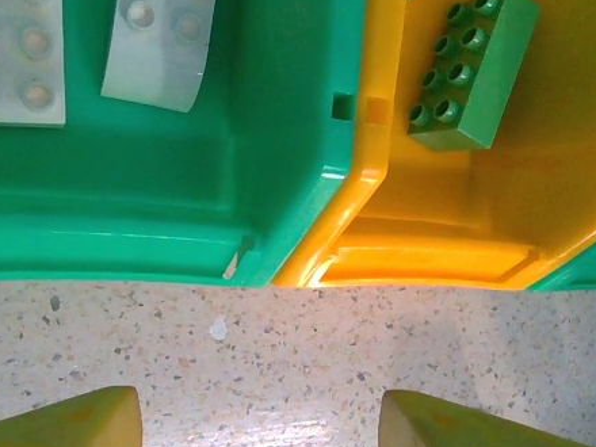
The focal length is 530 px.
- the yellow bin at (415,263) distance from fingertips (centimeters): 12.0
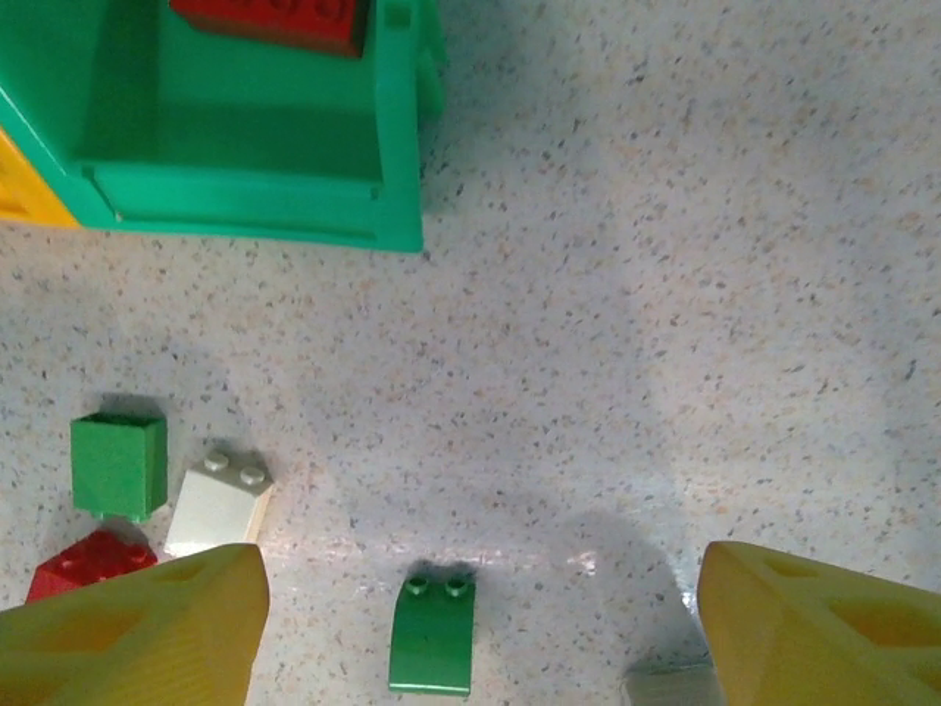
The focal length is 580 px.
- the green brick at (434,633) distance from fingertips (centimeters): 14.9
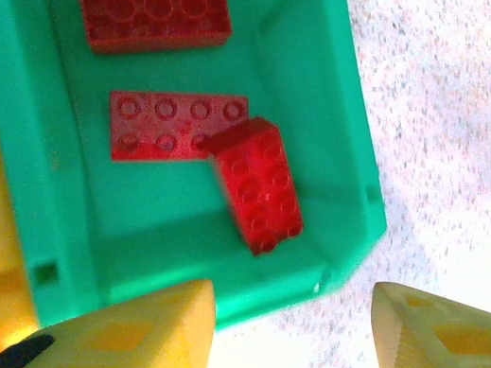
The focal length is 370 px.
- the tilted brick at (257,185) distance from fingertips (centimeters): 8.2
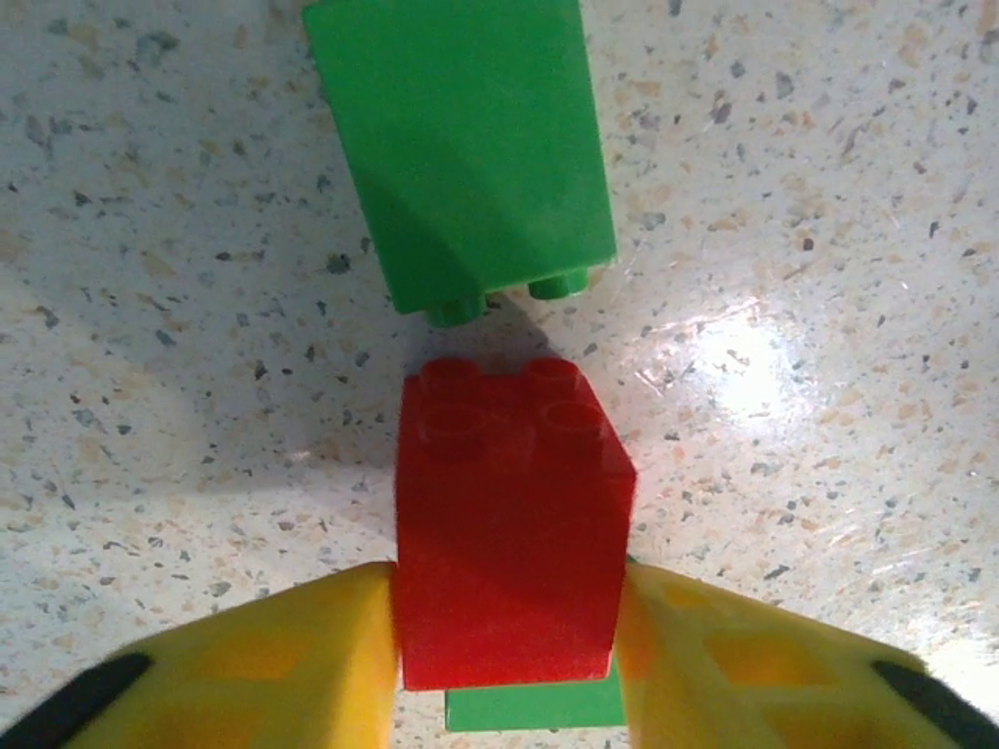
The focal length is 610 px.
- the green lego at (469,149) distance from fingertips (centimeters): 6.5
